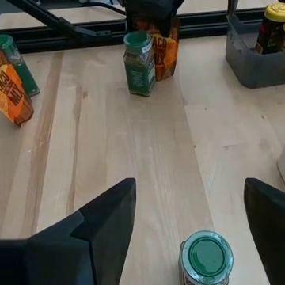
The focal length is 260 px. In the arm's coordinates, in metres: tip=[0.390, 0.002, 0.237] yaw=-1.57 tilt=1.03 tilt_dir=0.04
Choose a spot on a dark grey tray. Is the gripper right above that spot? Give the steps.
Dark grey tray: pixel (284, 67)
Going straight down, the gripper lands at: (188, 264)
Gap right in the picture ~ 0.187 m
Gap up in the picture ~ 0.337 m
Picture right, in the arm's axes = (cos(yaw), sin(yaw)) = (cos(-1.57), sin(-1.57)) = (0.001, -1.000)
Picture up, in the arm's axes = (-sin(yaw), cos(yaw)) = (1.000, 0.001)
Move = gap right * picture right + gap up * picture up = 0.187 * (0.001, -1.000) + 0.337 * (1.000, 0.001) = (0.337, -0.187) m
Target = tip + move = (0.390, 0.002) + (0.337, -0.187) = (0.727, -0.185) m
Length of the move = sqrt(0.337**2 + (-0.187)**2) = 0.385 m
Lined up (within 0.02 m)? 0.385 >= 0.02, so no
